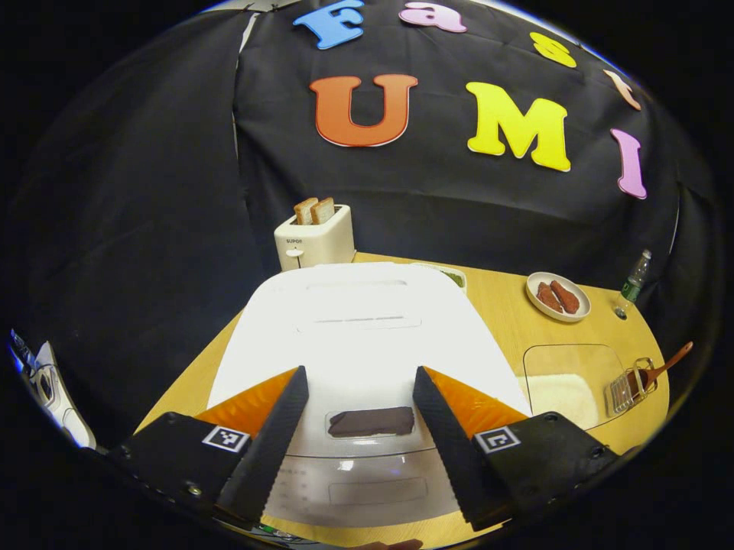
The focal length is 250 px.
Say the depth of the toaster located at x=313, y=237. I need it in inches.
Answer:
16.7 in
Straight-line distance, the toaster located at x=313, y=237 to the white rice cooker located at x=356, y=335 (inches)?
Answer:
10.9 in
How far away does point x=432, y=257 sit from the point where this was shot (inches)?
Answer:
27.7 in
distance point x=367, y=250 and point x=204, y=200
I need it in inches.
Answer:
20.5 in
